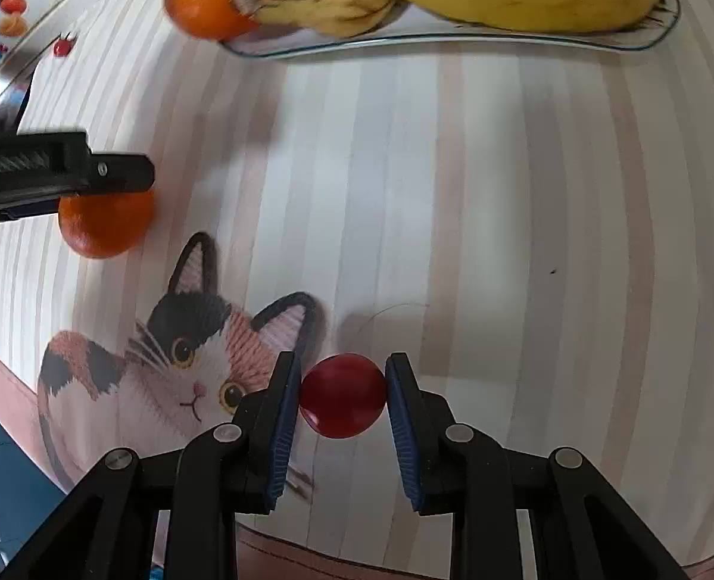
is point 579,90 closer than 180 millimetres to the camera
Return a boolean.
true
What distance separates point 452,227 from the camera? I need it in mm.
125 millimetres
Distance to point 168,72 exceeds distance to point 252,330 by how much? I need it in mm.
33 millimetres
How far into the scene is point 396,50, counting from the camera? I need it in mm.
135 millimetres
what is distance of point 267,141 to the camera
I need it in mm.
149 millimetres
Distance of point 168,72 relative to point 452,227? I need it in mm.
195 millimetres
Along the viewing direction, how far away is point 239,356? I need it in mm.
145 millimetres
